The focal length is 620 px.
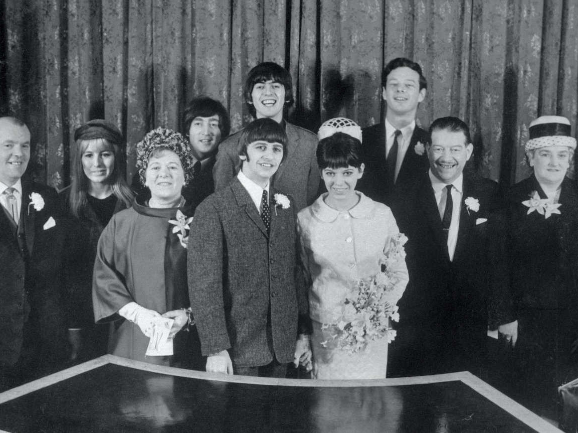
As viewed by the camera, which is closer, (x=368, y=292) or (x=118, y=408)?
(x=118, y=408)

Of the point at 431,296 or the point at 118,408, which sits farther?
the point at 431,296

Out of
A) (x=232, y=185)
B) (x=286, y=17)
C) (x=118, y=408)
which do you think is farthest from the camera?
(x=286, y=17)

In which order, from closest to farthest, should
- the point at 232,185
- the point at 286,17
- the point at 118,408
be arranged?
1. the point at 118,408
2. the point at 232,185
3. the point at 286,17

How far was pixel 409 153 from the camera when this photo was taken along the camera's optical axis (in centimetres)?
298

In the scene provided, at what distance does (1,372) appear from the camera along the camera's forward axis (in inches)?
116

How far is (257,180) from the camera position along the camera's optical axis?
2625 millimetres

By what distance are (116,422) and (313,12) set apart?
213cm

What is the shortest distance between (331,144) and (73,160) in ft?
4.18

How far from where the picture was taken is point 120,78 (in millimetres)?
3056

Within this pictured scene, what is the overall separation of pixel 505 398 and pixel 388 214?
45.9 inches

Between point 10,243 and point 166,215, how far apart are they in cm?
77

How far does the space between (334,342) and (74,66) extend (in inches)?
72.7

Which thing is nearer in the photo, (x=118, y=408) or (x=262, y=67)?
(x=118, y=408)

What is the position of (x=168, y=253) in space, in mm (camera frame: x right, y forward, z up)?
(-547, 2800, -168)

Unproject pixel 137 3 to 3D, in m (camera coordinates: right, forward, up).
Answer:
(-0.75, 3.03, 1.05)

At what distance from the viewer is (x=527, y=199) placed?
116 inches

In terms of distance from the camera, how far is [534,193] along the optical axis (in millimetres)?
2947

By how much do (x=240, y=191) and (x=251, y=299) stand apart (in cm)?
45

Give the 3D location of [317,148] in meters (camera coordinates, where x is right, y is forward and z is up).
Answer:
(0.13, 2.86, 0.32)

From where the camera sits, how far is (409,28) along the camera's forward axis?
3012 mm

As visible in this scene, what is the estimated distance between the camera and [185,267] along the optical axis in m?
2.82

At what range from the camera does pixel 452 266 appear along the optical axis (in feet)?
9.63
